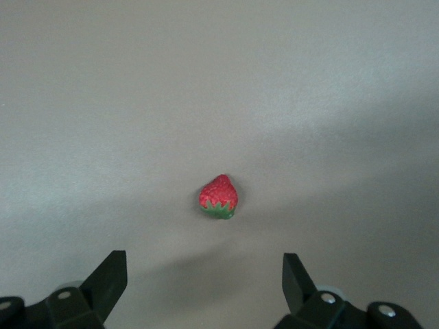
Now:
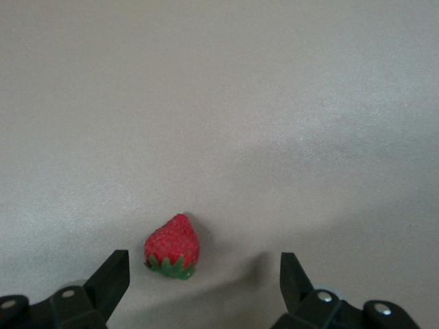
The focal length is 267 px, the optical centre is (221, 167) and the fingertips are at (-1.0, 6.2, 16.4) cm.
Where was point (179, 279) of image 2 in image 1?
[223, 219]
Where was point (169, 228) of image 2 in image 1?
[218, 183]
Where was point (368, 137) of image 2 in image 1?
[361, 126]
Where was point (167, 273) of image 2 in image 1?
[217, 213]
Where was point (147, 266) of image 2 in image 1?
[203, 208]
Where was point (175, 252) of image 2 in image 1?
[223, 199]
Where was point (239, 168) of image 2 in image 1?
[265, 144]
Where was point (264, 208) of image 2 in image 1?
[283, 173]
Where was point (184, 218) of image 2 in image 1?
[226, 177]
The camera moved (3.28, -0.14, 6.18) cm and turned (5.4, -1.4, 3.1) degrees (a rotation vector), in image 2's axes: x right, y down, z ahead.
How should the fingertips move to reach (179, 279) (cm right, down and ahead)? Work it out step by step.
Match in image 1: (223, 219)
Lens distortion: small
With the camera's turn undone = (223, 219) rotated by (-5.4, 1.4, -3.1) degrees = (233, 245)
Parallax in x = 233 − 179 = 54 px
Pixels from centre = 233 − 221 = 12 px
Depth = (focal length × move right − pixels from centre × move ahead) ÷ parallax = (267 × 3.28 − 12 × 6.18) ÷ 54 = (875.76 − 74.16) ÷ 54 = 801.6 ÷ 54 = 14.8 cm
Right of the camera = (x − centre x) × depth ÷ focal length = (179 − 221) × 14.8 ÷ 267 = -2.3 cm
Down from the camera = (y − centre y) × depth ÷ focal length = (279 − 167) × 14.8 ÷ 267 = 6.2 cm
Offset = (right, down, depth) − fingertips = (-2.3, 6.2, 14.8) − (-1.0, 6.2, 16.4) = (-1.3, 0.0, -1.6) cm
Between the fingers? yes
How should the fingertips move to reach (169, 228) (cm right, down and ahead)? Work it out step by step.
Match in image 1: (218, 183)
Lens distortion: small
With the camera's turn undone = (218, 183) rotated by (-5.4, 1.4, -3.1) degrees = (226, 208)
Parallax in x = 226 − 169 = 57 px
Pixels from centre = 226 − 221 = 5 px
Depth = (focal length × move right − pixels from centre × move ahead) ÷ parallax = (267 × 3.28 − 5 × 6.18) ÷ 57 = (875.76 − 30.9) ÷ 57 = 844.86 ÷ 57 = 14.8 cm
Right of the camera = (x − centre x) × depth ÷ focal length = (169 − 221) × 14.8 ÷ 267 = -2.9 cm
Down from the camera = (y − centre y) × depth ÷ focal length = (228 − 167) × 14.8 ÷ 267 = 3.4 cm
Offset = (right, down, depth) − fingertips = (-2.9, 3.4, 14.8) − (-1.0, 6.2, 16.4) = (-1.9, -2.8, -1.6) cm
Between the fingers? no
